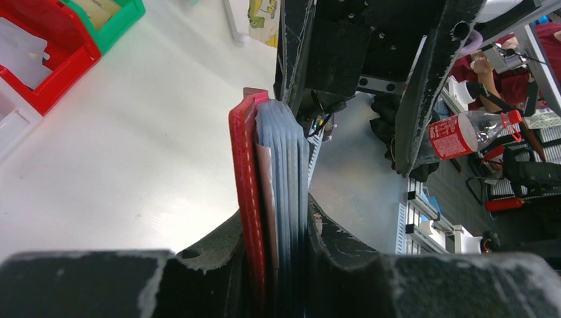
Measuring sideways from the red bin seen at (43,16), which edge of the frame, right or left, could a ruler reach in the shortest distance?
Left.
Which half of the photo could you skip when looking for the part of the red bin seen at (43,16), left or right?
Right.
